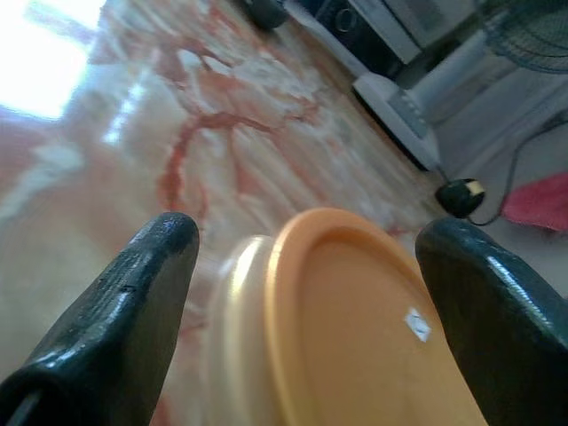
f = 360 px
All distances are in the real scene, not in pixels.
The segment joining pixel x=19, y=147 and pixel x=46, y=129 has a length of 17 millimetres.
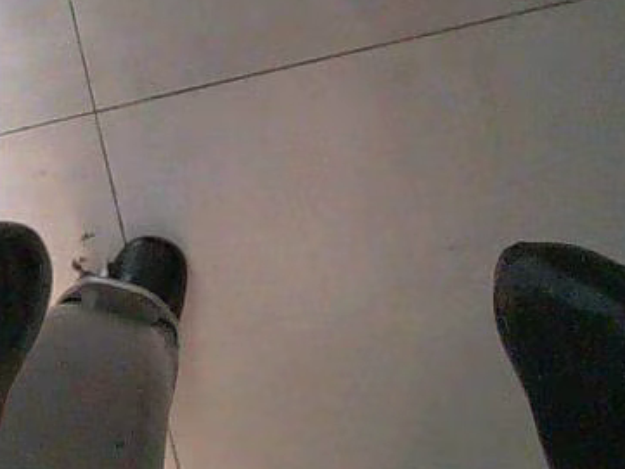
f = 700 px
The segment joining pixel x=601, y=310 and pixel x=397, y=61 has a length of 561 millimetres.
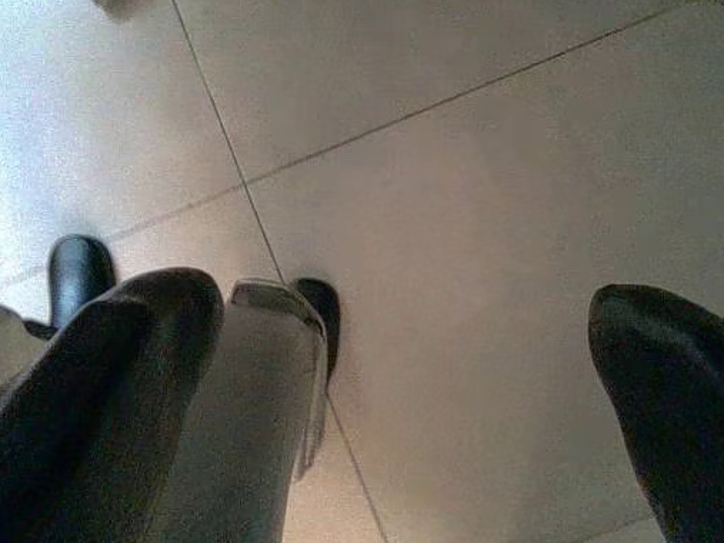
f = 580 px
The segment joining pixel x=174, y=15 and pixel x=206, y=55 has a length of 54 millimetres.
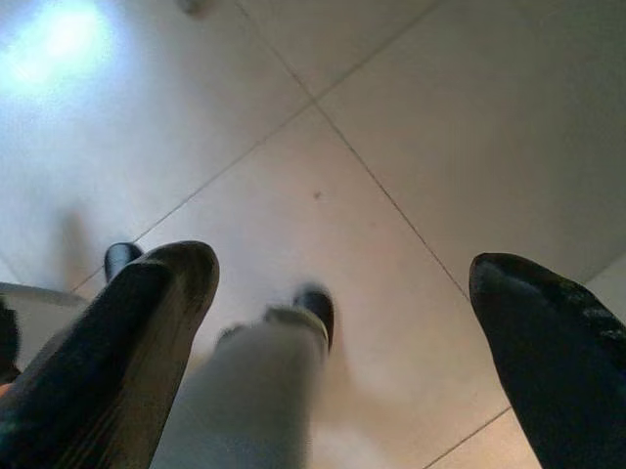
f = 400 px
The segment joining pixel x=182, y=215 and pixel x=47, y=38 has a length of 365 millimetres.
